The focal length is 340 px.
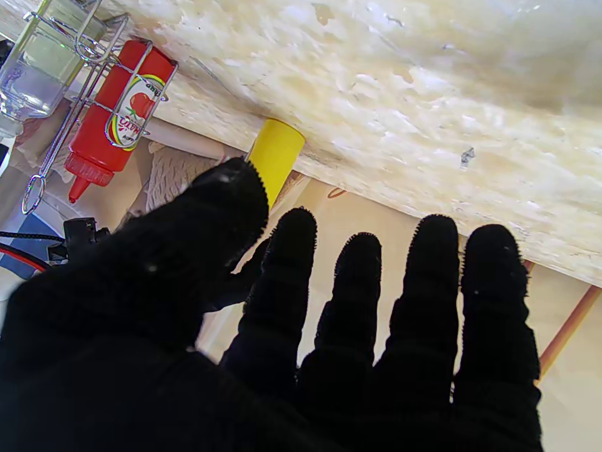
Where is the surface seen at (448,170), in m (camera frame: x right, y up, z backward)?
(0.110, 0.042, -0.254)

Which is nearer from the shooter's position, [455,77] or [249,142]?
[455,77]

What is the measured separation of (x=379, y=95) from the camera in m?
0.20

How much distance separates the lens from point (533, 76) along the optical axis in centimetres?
13.1

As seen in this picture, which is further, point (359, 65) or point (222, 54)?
point (222, 54)

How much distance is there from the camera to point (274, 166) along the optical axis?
350 mm

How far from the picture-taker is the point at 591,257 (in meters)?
0.28

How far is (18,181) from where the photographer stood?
89.5cm

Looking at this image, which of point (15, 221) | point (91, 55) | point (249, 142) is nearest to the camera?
point (91, 55)

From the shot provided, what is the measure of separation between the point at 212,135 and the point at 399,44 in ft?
1.67

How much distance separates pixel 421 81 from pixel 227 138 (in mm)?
461

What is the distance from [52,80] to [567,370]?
22.85 inches

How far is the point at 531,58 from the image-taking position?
12.3 centimetres

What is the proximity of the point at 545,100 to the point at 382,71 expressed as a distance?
2.98 inches

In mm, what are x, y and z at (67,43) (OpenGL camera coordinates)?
(-193, 151, -289)

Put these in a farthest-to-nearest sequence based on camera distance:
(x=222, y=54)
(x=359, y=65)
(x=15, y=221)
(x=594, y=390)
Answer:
(x=15, y=221) > (x=594, y=390) > (x=222, y=54) > (x=359, y=65)

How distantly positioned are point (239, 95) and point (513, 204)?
256mm

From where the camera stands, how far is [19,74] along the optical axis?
282 mm

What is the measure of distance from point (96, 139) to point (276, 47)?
19.7cm

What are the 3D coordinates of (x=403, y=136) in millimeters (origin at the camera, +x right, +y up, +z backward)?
(72, 62, -238)

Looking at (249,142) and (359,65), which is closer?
(359,65)

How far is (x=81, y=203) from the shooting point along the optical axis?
28.40 inches

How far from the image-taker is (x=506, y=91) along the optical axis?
0.477 ft
